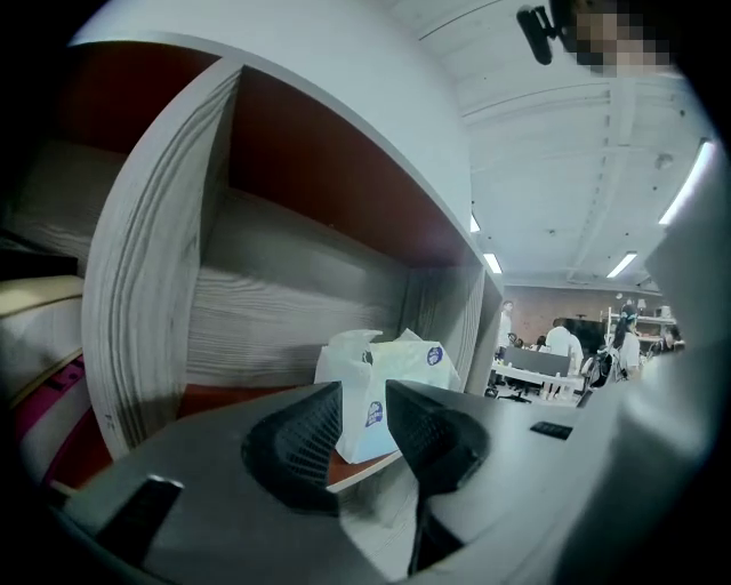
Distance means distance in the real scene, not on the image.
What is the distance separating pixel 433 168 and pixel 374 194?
0.394 m

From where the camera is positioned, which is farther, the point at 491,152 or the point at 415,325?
the point at 491,152

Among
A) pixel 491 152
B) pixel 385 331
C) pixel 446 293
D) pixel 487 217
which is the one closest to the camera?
pixel 446 293

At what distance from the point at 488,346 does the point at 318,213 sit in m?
0.491

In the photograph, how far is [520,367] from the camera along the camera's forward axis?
1.566m

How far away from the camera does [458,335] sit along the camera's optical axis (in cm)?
23.1

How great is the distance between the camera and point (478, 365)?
0.400 meters

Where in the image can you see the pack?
[393, 371]

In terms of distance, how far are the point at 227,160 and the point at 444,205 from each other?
0.608 feet

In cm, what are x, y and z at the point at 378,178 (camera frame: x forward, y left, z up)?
(11.1, -0.8, 8.2)

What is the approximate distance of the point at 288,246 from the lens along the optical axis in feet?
0.587

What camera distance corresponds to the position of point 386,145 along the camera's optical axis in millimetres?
86

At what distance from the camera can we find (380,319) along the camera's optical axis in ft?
0.916

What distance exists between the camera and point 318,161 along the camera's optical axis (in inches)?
3.99

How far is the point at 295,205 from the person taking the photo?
164 mm

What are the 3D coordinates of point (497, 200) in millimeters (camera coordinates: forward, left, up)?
(1845, -1768, 1244)

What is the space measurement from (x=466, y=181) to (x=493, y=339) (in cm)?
60.3

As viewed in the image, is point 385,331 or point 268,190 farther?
point 385,331
